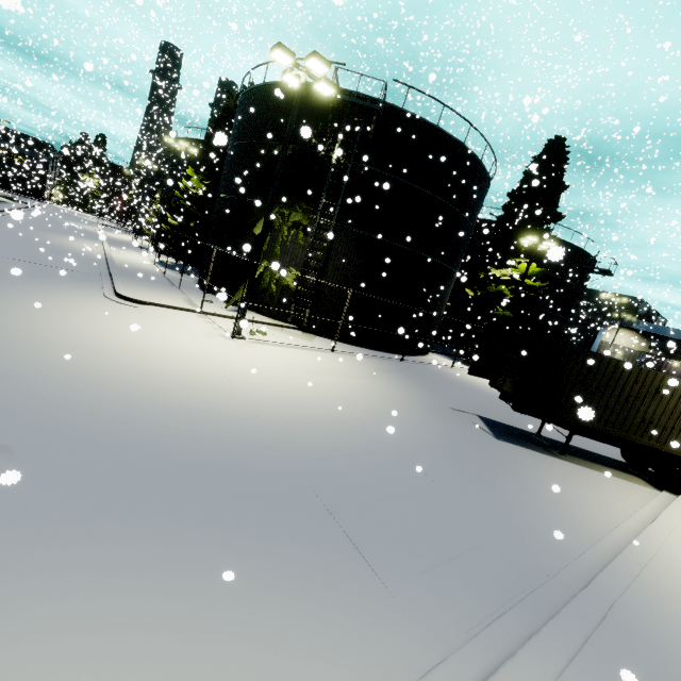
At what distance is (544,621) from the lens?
4.58 m

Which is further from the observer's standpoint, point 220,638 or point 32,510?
point 32,510

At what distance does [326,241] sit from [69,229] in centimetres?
3208

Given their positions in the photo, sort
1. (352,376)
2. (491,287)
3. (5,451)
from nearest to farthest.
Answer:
(5,451) → (352,376) → (491,287)

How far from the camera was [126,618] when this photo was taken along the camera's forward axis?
3.22 meters

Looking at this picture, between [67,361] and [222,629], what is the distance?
7111mm

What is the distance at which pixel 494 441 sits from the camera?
11.3 m

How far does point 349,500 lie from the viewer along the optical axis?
5.97m

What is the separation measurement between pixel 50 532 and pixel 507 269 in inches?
1134

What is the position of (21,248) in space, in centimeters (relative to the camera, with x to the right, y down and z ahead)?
(-1718, -496, 1836)

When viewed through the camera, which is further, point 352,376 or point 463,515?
point 352,376

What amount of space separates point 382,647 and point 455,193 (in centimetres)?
2062

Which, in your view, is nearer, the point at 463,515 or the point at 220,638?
the point at 220,638

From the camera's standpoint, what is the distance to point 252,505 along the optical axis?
514cm

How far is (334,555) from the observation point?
468 cm

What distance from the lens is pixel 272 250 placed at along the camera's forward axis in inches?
733

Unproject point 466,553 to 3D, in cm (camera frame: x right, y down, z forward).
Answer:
(206, 348, 556)

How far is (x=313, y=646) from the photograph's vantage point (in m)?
3.48

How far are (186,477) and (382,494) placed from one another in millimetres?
3484

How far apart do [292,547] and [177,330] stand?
394 inches

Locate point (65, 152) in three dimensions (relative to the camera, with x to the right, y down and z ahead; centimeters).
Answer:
(-765, -522, 947)

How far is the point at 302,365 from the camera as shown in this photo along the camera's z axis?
1272cm

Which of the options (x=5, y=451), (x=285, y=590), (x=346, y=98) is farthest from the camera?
(x=346, y=98)
